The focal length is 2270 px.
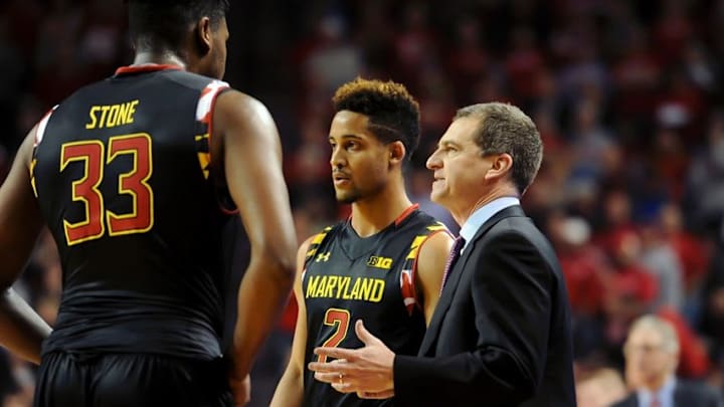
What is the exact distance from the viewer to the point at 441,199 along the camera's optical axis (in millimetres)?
8133

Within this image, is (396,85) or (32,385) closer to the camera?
(396,85)

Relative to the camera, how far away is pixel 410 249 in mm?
9312

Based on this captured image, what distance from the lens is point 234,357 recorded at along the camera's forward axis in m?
6.62

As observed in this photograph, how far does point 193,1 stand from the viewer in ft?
22.8

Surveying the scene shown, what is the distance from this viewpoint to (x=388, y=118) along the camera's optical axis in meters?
9.94

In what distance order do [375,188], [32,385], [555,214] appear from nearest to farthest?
[375,188] → [32,385] → [555,214]

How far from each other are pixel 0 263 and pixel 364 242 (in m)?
2.66

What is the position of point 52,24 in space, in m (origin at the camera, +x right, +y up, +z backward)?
(-4.19, 2.43, -30.81)

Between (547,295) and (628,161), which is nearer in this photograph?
(547,295)

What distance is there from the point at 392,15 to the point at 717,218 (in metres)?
8.33

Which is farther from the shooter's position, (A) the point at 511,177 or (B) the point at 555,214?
(B) the point at 555,214

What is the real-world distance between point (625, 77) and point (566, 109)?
122cm

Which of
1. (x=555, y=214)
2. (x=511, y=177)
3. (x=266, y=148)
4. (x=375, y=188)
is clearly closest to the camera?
(x=266, y=148)

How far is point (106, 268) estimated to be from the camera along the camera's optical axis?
6.67 metres

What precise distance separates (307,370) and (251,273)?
311 cm

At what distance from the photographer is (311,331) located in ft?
31.0

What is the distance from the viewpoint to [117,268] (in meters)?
6.64

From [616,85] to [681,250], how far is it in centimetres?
532

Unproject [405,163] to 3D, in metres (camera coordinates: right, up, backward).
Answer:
(0.19, 0.18, -10.13)

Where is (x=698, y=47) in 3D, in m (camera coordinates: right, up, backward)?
(4.36, 2.02, -29.48)

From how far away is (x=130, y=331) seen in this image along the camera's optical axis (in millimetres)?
6496

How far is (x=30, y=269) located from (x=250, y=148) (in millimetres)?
17202
